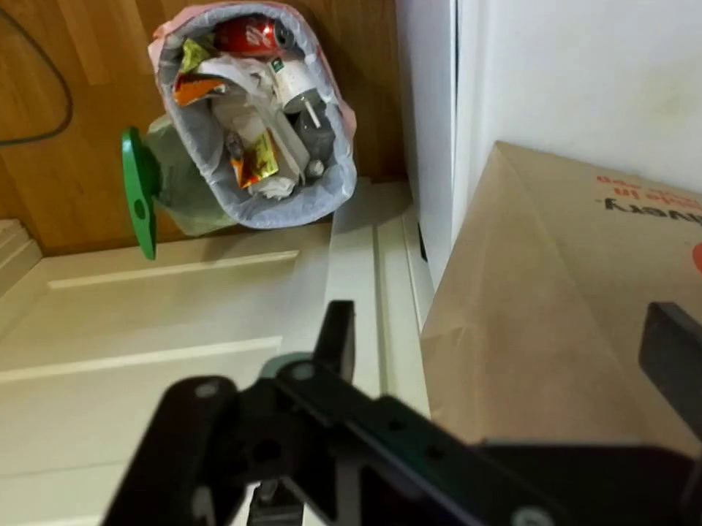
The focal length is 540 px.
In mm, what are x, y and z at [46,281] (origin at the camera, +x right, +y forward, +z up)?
(-789, 1472, -49)

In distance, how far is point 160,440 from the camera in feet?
0.31

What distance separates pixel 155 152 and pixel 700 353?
119.1cm

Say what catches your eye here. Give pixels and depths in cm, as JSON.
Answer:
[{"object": "lined trash bin", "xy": [289, 212], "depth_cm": 97.5}, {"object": "bag", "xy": [531, 322], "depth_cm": 28.5}, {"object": "tray", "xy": [626, 81], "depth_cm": 41.0}]

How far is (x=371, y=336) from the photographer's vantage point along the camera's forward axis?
2.836 feet

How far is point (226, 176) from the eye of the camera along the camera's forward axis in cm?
95.5

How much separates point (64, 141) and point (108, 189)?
0.504ft

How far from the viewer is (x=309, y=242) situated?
1422 millimetres

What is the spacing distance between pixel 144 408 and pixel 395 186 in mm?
767

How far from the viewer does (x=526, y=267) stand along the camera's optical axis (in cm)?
30.9

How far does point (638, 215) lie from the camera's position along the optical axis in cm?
35.3

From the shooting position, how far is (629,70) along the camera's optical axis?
405 millimetres

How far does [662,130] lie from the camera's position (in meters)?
0.43

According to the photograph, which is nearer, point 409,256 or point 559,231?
point 559,231

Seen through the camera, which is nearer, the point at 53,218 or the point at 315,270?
the point at 315,270

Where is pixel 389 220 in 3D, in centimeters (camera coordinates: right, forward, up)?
(8.9, 122.1, 9.8)

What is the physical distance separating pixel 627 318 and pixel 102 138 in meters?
1.47

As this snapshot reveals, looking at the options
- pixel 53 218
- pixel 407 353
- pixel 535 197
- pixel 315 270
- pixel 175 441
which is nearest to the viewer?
pixel 175 441
